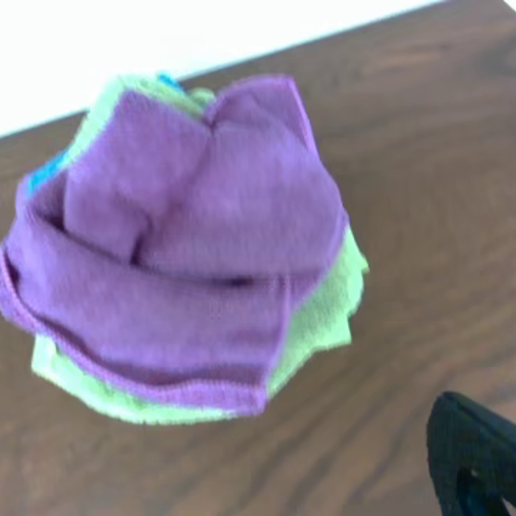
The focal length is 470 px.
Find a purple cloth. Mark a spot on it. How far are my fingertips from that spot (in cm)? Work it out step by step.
Where the fingertips would meet: pixel (199, 426), depth ≈ 9.5 cm
Purple cloth: pixel (168, 250), depth ≈ 21.0 cm
Forward = object depth - fingertip depth = 21.0 - 9.5 = 11.5 cm
Right of the fingertips ≈ -1.4 cm
Down from the fingertips ≈ -3.7 cm
Distance = √(forward² + right² + down²) = √(11.5² + (-1.4)² + (-3.7)²) = 12.2 cm
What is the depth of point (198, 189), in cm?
20.7
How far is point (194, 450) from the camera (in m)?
0.275
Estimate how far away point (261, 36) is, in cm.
41.4
